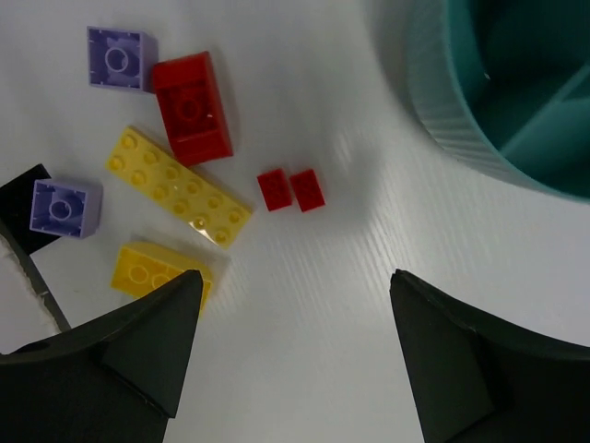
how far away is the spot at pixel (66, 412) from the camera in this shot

Around 6.3 cm.

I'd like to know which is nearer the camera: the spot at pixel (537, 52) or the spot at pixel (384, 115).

The spot at pixel (537, 52).

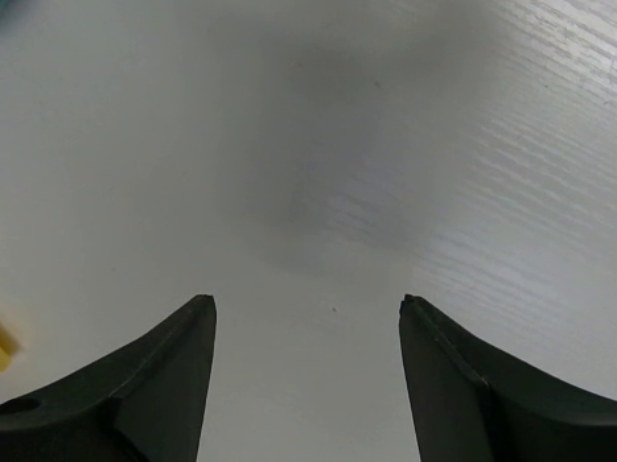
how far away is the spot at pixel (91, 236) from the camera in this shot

Around 26.7 cm.

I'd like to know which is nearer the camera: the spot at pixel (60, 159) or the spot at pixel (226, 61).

The spot at pixel (226, 61).

